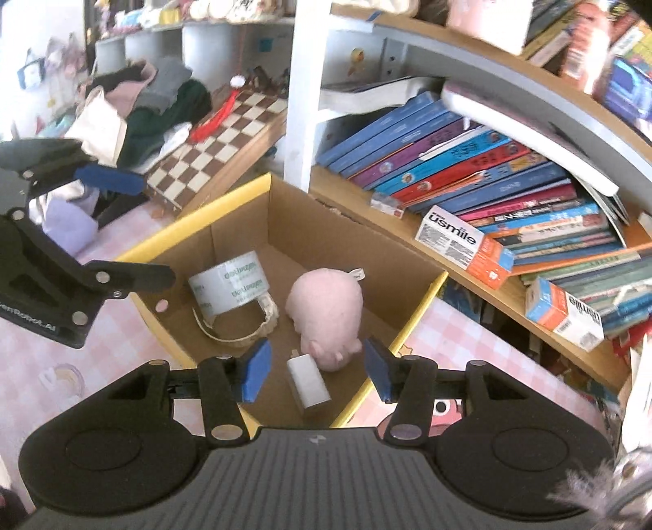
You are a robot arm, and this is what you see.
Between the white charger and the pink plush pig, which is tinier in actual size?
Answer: The white charger
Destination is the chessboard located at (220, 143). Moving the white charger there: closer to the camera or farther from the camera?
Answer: Farther
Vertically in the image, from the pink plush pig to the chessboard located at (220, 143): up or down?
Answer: Up
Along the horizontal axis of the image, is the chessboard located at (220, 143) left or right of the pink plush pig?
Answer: Left
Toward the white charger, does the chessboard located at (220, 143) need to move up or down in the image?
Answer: Down
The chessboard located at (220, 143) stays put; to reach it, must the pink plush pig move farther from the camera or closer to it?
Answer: Farther
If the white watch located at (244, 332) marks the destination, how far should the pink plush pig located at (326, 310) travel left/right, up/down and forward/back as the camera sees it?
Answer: 9.0 cm to the left, 3.2 cm down and 4.3 cm forward
